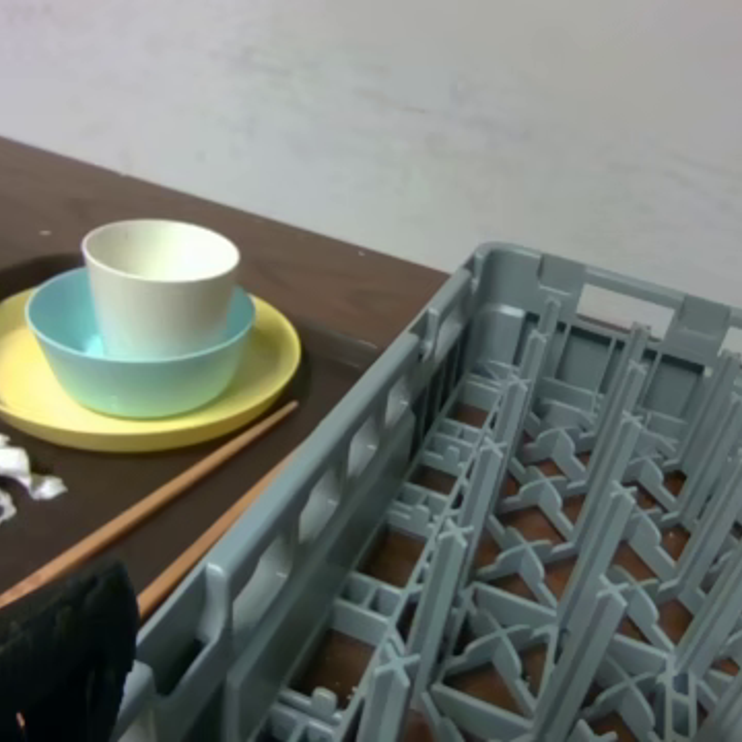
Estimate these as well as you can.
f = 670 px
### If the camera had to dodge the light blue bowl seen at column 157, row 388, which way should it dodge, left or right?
right

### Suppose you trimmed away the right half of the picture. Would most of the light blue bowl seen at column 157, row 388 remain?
yes

